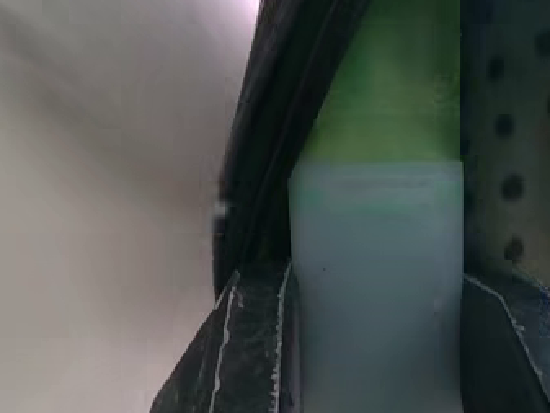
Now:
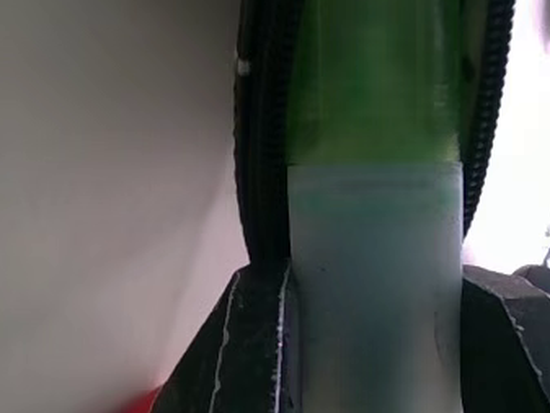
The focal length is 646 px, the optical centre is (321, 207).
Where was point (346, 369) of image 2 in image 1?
moved
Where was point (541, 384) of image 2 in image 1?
on the gripper
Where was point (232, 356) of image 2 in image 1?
on the gripper
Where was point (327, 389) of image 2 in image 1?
moved
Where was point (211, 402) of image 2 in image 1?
on the gripper
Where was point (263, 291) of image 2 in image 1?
on the gripper
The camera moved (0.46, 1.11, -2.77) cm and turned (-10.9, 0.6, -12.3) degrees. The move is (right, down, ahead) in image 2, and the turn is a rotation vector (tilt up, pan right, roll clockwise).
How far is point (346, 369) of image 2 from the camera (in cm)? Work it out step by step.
Same point in image 1: it moved, so can't triangulate
Estimated depth ≈ 8.5 cm
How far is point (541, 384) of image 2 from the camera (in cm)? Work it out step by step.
Same point in image 1: it moves with the camera, so can't triangulate
Estimated depth ≈ 6.3 cm
